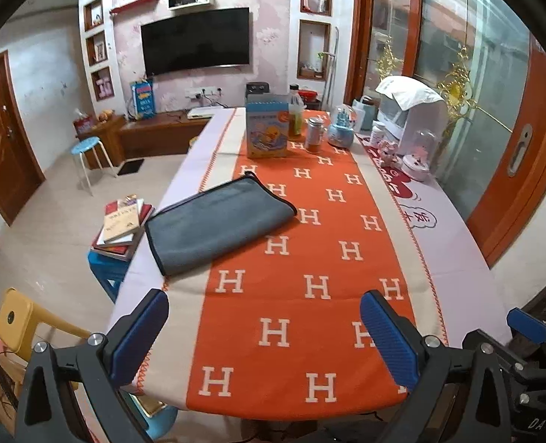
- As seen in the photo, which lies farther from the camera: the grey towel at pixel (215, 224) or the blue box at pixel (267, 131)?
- the blue box
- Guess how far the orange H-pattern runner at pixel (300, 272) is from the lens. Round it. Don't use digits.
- forty-one centimetres
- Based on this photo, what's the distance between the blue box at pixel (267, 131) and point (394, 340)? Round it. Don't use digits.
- sixty-three centimetres
